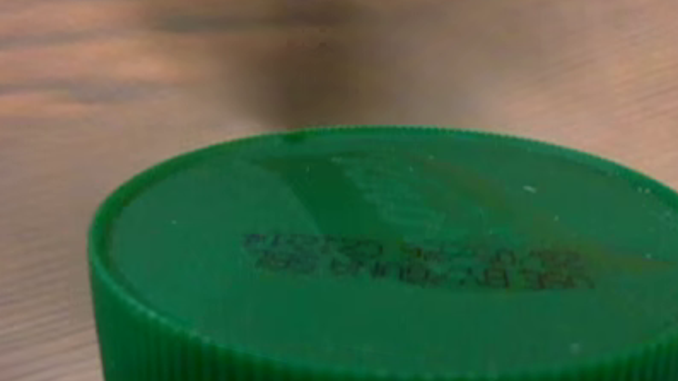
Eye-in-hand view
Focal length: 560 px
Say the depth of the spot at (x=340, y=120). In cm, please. That's 20.6 cm.
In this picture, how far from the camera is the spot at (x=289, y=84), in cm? About 20.5 cm.
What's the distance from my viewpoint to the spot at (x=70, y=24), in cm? Roughly 20.4 cm from the viewpoint.
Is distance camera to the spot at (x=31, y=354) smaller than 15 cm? No
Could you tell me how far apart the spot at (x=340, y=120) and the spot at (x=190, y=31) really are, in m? Close to 0.060 m.
